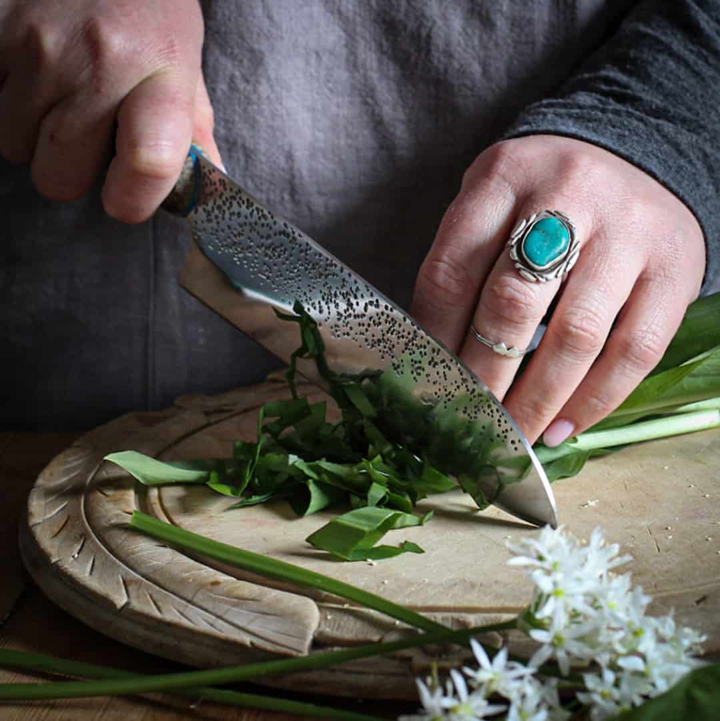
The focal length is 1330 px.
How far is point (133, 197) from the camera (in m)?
0.54
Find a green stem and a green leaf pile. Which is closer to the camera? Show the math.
Green stem: pixel (277, 569), depth ≈ 46.4 cm
Green leaf pile: pixel (318, 462), depth ≈ 52.8 cm
Depths: 46.4 < 52.8
Answer: green stem
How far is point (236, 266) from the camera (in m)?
0.56
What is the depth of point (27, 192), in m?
0.68
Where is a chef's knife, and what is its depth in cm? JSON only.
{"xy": [353, 340], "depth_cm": 53.8}
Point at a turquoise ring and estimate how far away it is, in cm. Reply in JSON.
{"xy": [544, 246], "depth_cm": 51.1}
